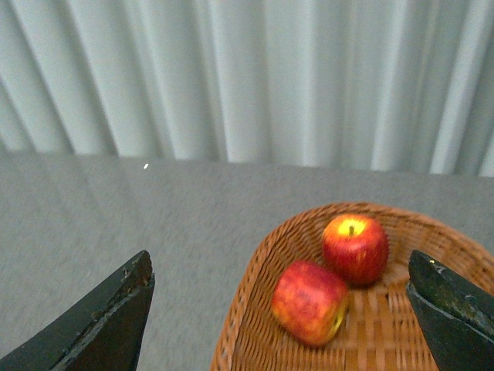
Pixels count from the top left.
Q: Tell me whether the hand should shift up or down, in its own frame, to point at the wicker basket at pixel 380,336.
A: Down
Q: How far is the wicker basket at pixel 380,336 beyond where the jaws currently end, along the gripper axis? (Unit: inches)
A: About 4.1 in
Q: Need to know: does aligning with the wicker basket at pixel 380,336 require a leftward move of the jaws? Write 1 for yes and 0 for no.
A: 0
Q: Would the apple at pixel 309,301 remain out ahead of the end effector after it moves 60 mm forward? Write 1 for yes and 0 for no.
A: 1
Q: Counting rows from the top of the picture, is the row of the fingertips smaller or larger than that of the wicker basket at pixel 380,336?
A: Smaller
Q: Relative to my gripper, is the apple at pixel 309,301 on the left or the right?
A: Right
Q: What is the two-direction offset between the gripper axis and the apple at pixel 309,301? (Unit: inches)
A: Right: 1.7 in, down: 5.5 in
